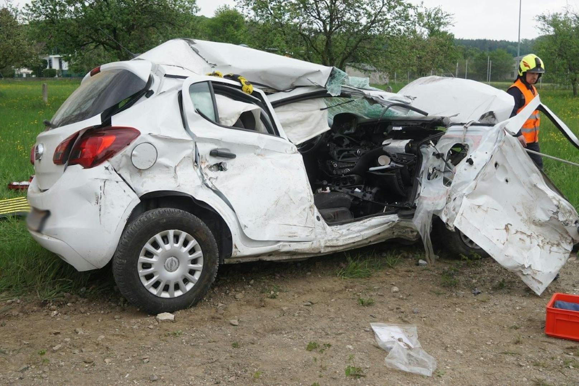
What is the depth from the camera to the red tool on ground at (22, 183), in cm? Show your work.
Edges: (7, 186), (32, 178)
Real size across the view ~ 32.6 cm
Size in the image = sqrt((32 - 7)**2 + (186 - 178)**2) = 26 px
Focal length ~ 610 px
Depth = focal length * real size / size in the image = 610 * 32.6 / 26 = 764.8 cm
